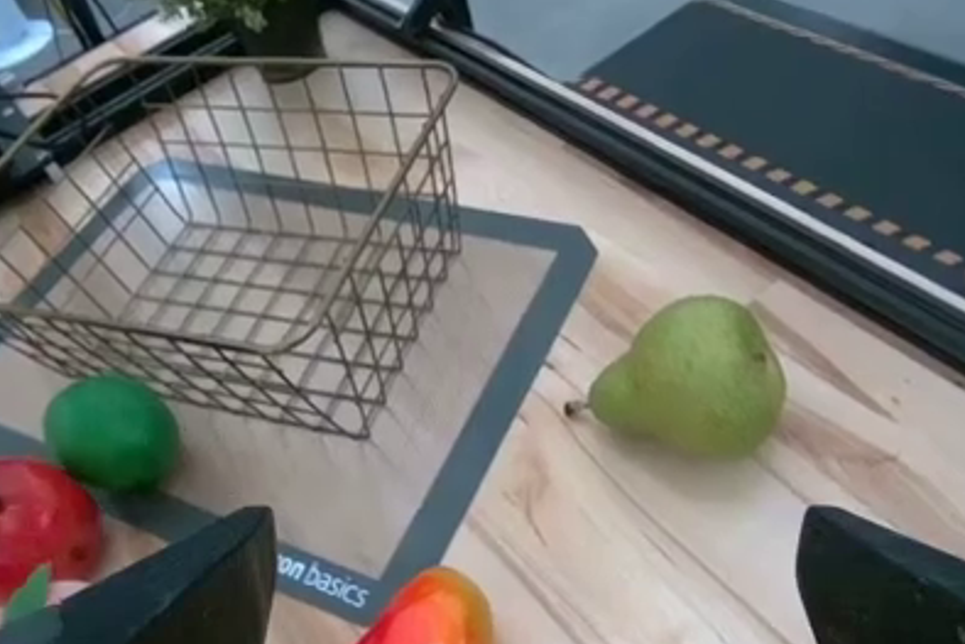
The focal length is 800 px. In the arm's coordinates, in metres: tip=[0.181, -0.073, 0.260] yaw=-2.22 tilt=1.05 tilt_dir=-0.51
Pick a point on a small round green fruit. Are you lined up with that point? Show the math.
Small round green fruit: pixel (113, 432)
Going straight down, the gripper lands: below the picture
Error right in the picture: about -0.255 m
Error up in the picture: about 0.206 m
Picture right, in the arm's axes = (cos(yaw), sin(yaw)) = (cos(-2.22), sin(-2.22)) = (-0.605, -0.797)
Picture up, in the arm's axes = (-sin(yaw), cos(yaw)) = (0.797, -0.605)
Move = error right * picture right + error up * picture up = -0.255 * (-0.605, -0.797) + 0.206 * (0.797, -0.605) = (0.318, 0.079) m
Target = tip + move = (0.181, -0.073) + (0.318, 0.079) = (0.499, 0.006) m
Length of the move = sqrt(0.318^2 + 0.079^2) = 0.328 m
Lined up (within 0.02 m)? 0.328 >= 0.02, so no
